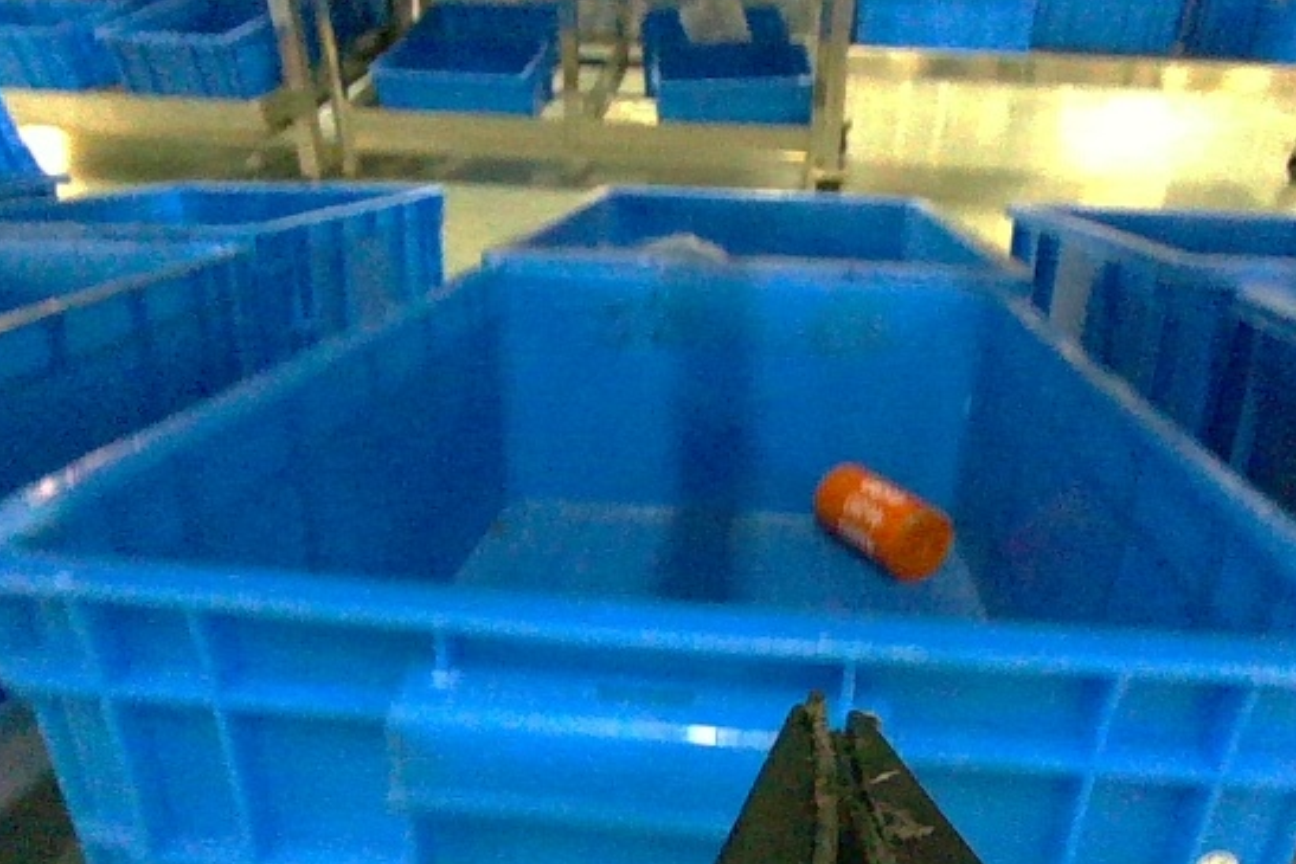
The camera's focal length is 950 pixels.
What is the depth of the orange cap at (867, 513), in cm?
57.4
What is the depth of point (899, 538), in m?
0.537
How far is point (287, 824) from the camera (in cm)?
22.5
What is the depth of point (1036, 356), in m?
0.460
